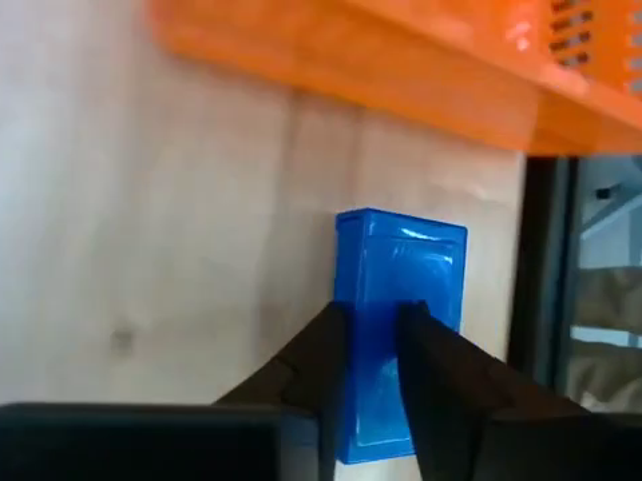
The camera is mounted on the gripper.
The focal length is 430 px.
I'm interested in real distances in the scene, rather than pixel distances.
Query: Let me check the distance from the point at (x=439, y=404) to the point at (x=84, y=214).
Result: Just about 3.2 in.
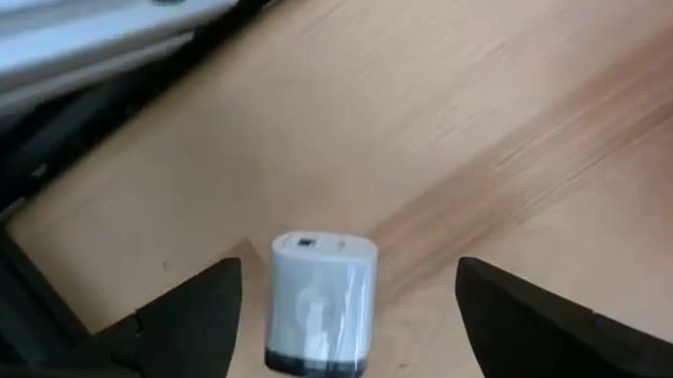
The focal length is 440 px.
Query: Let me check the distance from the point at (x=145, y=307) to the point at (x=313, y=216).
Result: Just about 2.4 in.
